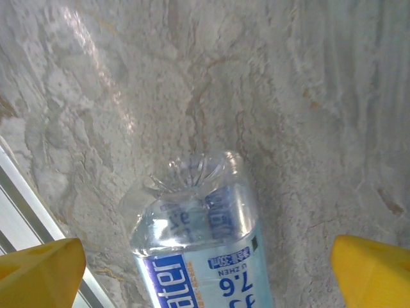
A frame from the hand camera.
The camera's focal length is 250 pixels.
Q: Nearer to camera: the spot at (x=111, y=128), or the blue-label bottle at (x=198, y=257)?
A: Going with the blue-label bottle at (x=198, y=257).
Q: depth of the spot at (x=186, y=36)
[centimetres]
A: Approximately 12.1 centimetres.
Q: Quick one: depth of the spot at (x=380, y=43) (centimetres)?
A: I'd say 12.0 centimetres.
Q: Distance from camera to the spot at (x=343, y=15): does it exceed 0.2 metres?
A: no
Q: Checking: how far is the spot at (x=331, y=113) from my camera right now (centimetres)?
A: Roughly 13.1 centimetres.
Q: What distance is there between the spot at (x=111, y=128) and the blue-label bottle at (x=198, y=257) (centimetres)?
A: That's roughly 8.4 centimetres.
